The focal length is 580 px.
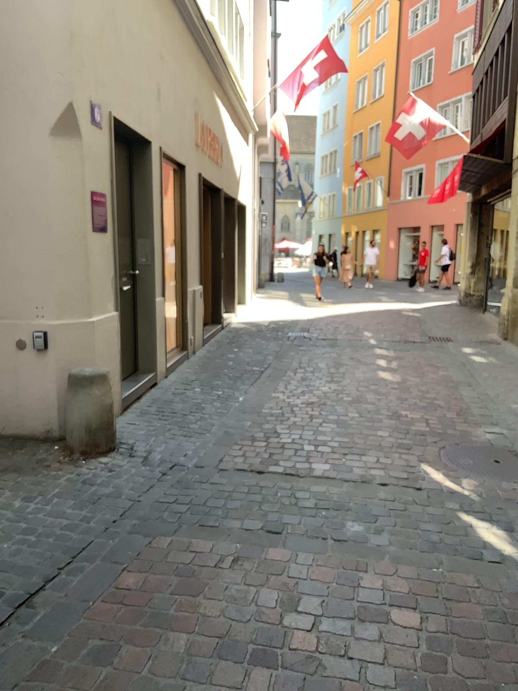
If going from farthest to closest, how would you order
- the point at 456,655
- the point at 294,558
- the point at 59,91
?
the point at 59,91 > the point at 294,558 > the point at 456,655

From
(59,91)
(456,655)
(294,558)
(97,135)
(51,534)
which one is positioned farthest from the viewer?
(97,135)

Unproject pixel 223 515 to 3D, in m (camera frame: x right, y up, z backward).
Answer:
(-0.19, -0.89, -3.00)

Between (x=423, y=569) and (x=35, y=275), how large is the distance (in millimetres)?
3011

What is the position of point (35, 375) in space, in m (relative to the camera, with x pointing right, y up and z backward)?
(-1.55, -0.22, -4.00)

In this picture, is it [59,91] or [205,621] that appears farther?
[59,91]

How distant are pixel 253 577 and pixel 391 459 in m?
1.71

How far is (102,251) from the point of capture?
4.42 m

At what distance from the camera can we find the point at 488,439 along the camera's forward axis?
4301 mm

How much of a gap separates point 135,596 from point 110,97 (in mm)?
3762

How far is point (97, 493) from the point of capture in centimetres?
323

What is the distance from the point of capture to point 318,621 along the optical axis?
2.13 m

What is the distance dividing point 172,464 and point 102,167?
224cm

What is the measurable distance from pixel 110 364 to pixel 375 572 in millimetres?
2720

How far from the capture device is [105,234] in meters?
4.43

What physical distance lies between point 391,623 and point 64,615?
1207mm

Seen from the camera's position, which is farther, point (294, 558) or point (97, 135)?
point (97, 135)

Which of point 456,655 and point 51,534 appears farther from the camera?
point 51,534

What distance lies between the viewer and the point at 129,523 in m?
2.89

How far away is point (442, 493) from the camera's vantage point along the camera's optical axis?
3.32 m

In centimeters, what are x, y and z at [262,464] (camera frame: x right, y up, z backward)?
(1, -78, -373)

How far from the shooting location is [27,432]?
408cm

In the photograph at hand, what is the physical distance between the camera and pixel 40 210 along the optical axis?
3.84 meters
